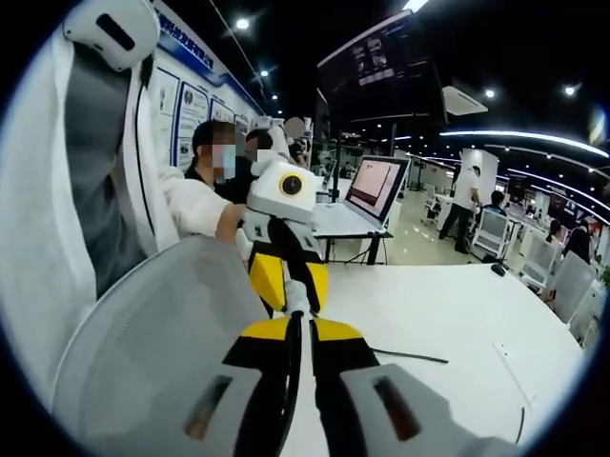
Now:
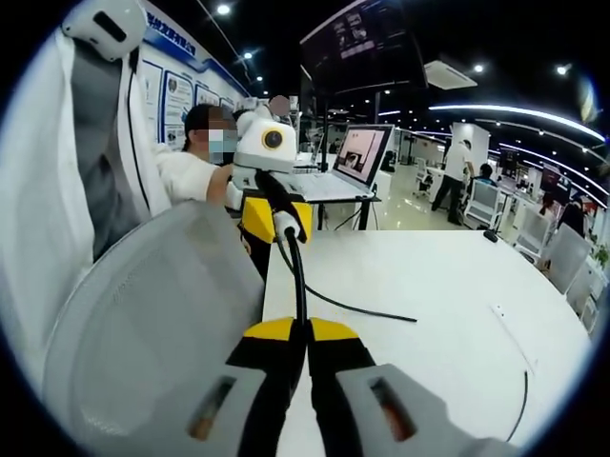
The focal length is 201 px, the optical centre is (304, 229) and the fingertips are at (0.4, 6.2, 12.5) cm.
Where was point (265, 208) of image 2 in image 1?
[276, 269]
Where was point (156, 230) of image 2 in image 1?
[163, 266]
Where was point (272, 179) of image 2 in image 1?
[286, 230]
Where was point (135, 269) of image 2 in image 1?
[140, 307]
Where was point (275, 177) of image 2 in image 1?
[291, 227]
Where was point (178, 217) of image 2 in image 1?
[186, 252]
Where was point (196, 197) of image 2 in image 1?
[205, 232]
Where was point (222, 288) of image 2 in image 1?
[227, 324]
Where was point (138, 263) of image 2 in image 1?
[143, 300]
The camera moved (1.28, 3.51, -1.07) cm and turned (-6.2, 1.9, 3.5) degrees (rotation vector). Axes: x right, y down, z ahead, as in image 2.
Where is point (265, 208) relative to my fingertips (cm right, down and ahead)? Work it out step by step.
Same point in image 1: (276, 269)
Lens distortion: small
Corrected for the turn = (276, 269) rotated by (6.2, -1.9, -3.5) degrees = (271, 249)
Shift in y = 249 − 208 = 41 px
Pixels from centre = 249 − 229 = 20 px
Depth = (focal length × move down − pixels from centre × move ahead) / shift = (201 × 3.51 − 20 × (-1.07)) / 41 = (705.51 − (-21.4)) / 41 = 726.91 / 41 = 17.7 cm
Right of the camera = (x − centre x) × depth / focal length = (265 − 304) × 17.7 / 201 = -3.4 cm
Down from the camera = (y − centre y) × depth / focal length = (208 − 229) × 17.7 / 201 = -1.8 cm
From the fingertips = (right, down, depth) − fingertips = (-3.4, -1.8, 17.7) − (0.4, 6.2, 12.5) = (-3.8, -8.0, 5.2) cm
Between the fingers? no
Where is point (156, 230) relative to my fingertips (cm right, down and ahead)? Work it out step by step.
Same point in image 1: (163, 266)
Lens distortion: too large to triangulate
Depth by eye ≈ 21.7 cm
Right of the camera ≈ -19.9 cm
Down from the camera ≈ 0.2 cm
From the fingertips = (right, down, depth) − fingertips = (-19.9, 0.2, 21.7) − (0.4, 6.2, 12.5) = (-20.3, -6.0, 9.2) cm
Between the fingers? no
